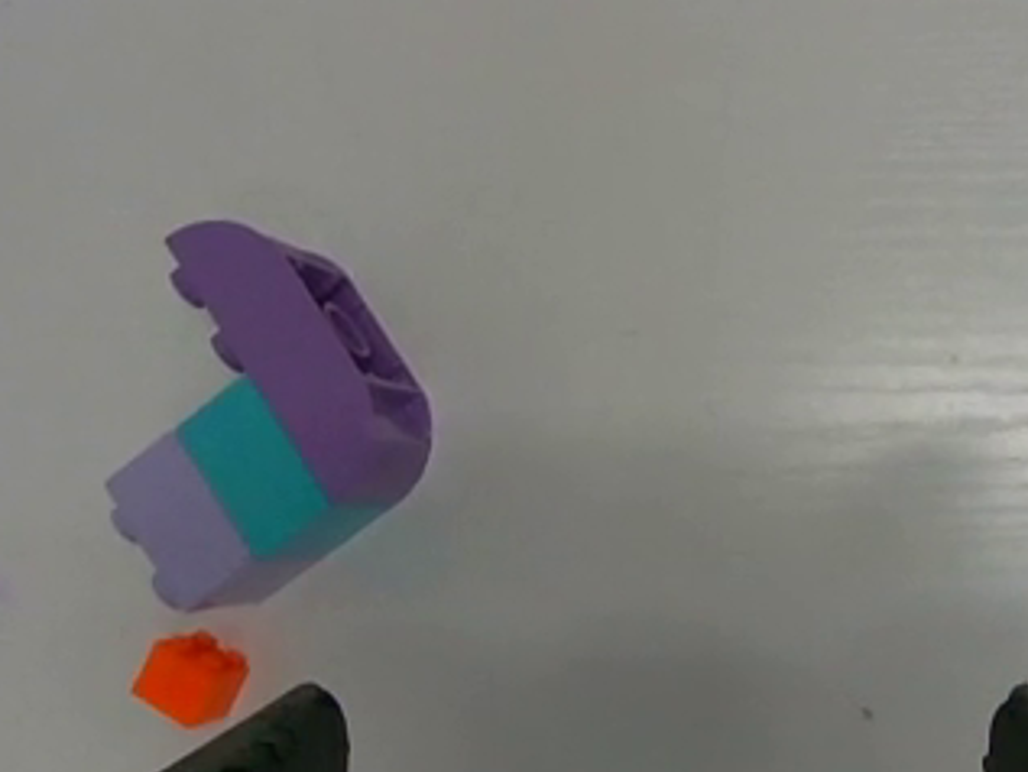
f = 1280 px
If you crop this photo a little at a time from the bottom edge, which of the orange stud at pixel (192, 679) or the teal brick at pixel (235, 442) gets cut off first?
the orange stud
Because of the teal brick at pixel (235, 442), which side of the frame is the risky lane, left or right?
left
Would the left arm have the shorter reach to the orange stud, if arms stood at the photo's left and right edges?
yes
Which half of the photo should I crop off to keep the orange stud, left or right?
right
